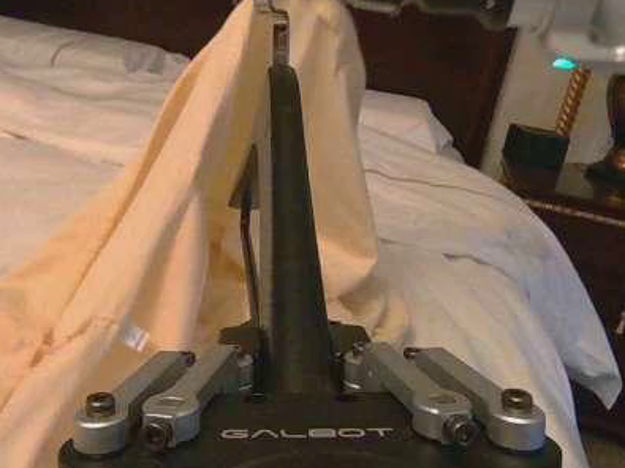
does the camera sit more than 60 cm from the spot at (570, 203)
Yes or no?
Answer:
Yes
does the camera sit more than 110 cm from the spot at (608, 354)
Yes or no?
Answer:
No
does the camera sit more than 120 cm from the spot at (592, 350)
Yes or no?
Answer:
No
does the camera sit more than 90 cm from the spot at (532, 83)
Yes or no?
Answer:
Yes
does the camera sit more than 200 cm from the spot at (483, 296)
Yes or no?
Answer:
No
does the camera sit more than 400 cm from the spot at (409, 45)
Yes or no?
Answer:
No
